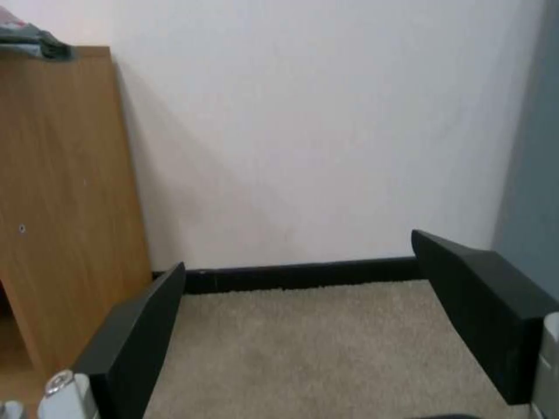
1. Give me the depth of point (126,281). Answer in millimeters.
560 mm
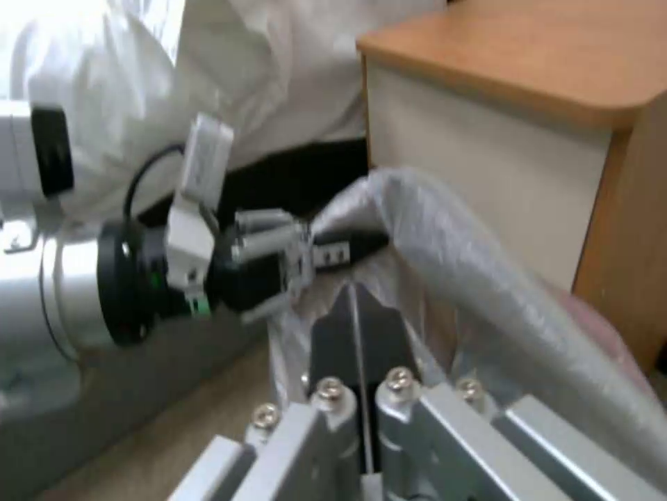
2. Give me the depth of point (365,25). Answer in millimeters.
587 mm
